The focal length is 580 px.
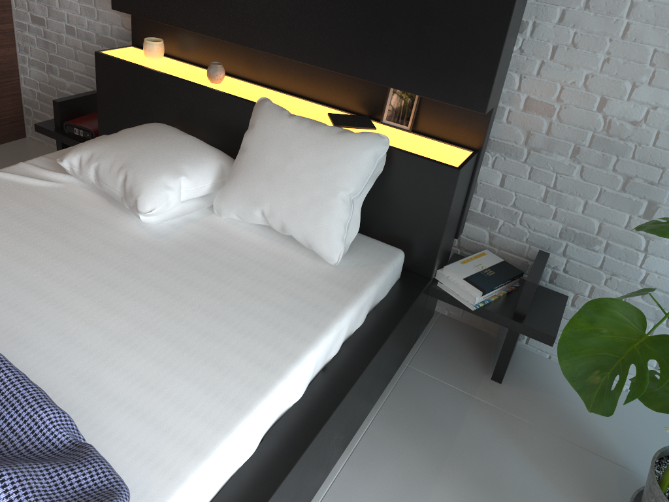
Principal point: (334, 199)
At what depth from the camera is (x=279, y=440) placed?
4.49 feet

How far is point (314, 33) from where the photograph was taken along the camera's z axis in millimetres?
2077

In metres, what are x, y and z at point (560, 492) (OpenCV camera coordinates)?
(0.68, 0.89, 1.75)

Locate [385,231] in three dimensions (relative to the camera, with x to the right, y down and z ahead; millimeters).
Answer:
(186, 114, 2091)

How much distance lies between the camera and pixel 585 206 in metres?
2.02

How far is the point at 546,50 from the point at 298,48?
0.87 meters

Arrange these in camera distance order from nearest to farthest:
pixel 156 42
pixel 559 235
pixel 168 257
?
1. pixel 168 257
2. pixel 559 235
3. pixel 156 42

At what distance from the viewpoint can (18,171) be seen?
2.14 metres

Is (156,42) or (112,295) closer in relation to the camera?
(112,295)

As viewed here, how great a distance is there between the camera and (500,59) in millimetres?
1802

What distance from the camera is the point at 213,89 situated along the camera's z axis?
2.25 meters

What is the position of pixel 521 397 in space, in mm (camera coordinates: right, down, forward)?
(675, 712, 2081)

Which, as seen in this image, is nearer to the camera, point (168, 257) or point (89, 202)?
point (168, 257)

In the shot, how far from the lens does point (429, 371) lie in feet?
6.99

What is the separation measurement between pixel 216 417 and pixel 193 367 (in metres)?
0.16

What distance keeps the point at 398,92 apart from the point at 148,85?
105 centimetres

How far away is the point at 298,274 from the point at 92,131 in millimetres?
1491

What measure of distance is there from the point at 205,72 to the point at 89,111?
880mm

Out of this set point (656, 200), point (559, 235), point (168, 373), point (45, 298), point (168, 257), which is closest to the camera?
point (168, 373)

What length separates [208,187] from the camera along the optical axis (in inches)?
81.0

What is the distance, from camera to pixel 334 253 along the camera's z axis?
1848 millimetres

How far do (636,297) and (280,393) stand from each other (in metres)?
1.38

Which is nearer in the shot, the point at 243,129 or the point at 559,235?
the point at 559,235
